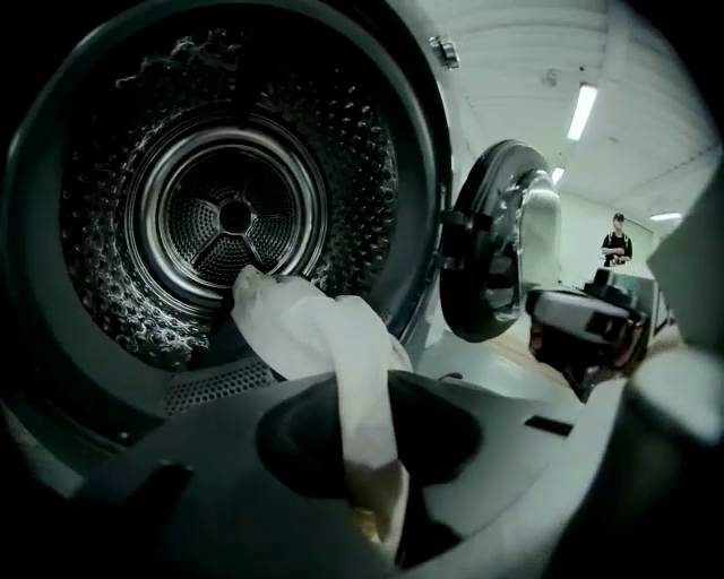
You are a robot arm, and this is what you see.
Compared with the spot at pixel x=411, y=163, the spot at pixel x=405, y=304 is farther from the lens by 7.6 cm.
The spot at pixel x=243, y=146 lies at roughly 33.4 cm from the camera.
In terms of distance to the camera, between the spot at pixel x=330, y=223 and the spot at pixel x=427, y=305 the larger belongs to the spot at pixel x=330, y=223.
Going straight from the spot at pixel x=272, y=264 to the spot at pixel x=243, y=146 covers 37.1 cm.
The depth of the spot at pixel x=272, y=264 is 52.6 cm.
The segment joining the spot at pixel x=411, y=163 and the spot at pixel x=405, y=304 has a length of 20.5 cm.
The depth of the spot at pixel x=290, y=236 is 54.0 cm.
